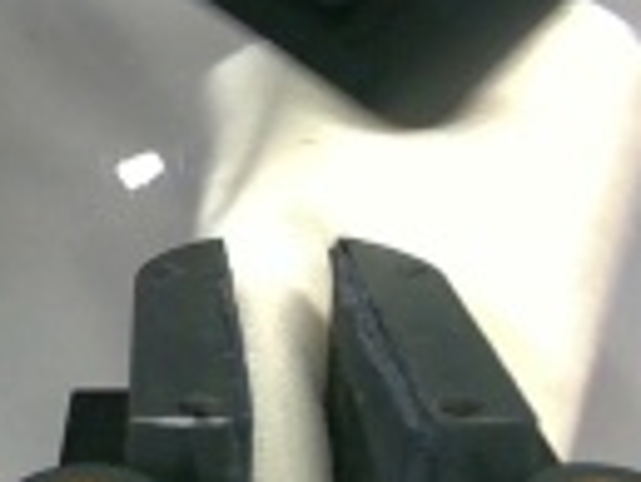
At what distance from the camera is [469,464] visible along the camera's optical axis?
2.74 inches

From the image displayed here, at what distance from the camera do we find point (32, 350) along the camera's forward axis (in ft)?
0.48

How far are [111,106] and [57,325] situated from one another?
0.04 meters

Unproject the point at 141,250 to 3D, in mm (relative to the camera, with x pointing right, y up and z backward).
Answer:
(-27, -1, -157)

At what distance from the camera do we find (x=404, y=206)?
0.10 meters

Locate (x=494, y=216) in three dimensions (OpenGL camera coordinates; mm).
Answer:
(15, 2, -98)

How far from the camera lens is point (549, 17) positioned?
0.330 feet

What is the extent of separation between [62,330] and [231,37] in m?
0.06

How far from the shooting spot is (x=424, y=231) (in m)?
0.10

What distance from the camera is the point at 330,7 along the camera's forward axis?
0.10m

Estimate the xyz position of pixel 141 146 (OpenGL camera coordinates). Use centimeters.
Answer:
(-2.8, 1.5, -16.8)

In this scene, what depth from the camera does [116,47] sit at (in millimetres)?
180

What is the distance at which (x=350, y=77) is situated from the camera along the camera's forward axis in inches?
4.06

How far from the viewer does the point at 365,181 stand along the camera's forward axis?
3.87 inches
